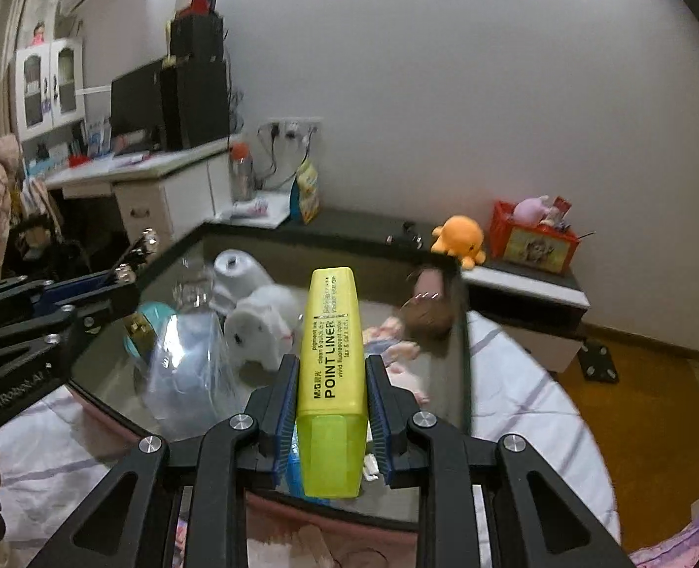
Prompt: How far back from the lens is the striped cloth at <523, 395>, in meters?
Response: 0.205 m

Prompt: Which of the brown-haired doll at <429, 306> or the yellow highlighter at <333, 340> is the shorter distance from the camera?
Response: the yellow highlighter

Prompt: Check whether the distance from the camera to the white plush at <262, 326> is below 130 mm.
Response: no

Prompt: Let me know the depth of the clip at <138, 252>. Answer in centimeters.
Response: 14.8 cm

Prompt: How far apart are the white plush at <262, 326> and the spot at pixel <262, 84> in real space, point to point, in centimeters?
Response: 126.7 cm

